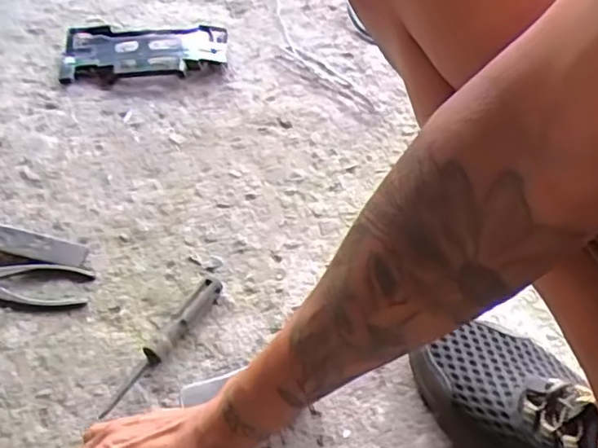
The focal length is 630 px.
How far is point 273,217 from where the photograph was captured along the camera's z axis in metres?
0.651

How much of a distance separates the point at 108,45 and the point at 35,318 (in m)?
0.382

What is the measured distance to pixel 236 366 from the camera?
541mm

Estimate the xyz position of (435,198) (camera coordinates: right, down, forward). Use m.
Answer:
(0.057, -0.011, 0.264)

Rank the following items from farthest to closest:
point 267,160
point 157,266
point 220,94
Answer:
point 220,94
point 267,160
point 157,266

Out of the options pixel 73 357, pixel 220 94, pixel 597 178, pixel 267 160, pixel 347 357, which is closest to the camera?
pixel 597 178

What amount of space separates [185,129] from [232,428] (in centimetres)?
44.6

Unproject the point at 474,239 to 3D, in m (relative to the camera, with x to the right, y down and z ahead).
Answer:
(0.073, 0.006, 0.264)

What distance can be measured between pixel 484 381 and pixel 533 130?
0.953ft

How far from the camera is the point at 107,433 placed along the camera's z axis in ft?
1.322

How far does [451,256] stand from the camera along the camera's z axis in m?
0.270

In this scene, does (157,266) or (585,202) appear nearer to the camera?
(585,202)

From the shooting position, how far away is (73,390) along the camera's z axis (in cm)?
52.6

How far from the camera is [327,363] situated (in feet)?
1.065

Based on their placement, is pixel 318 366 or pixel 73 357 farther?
pixel 73 357

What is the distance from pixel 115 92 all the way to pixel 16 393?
393 millimetres

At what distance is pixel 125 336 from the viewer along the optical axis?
1.842 feet

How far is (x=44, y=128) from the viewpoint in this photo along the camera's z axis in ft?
2.419

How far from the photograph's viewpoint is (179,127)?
2.414ft

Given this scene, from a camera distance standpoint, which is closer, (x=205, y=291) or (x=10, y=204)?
(x=205, y=291)

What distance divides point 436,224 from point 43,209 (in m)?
0.505

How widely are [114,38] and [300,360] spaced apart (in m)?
0.613

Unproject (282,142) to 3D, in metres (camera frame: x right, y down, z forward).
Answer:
(-0.019, -0.093, 0.728)
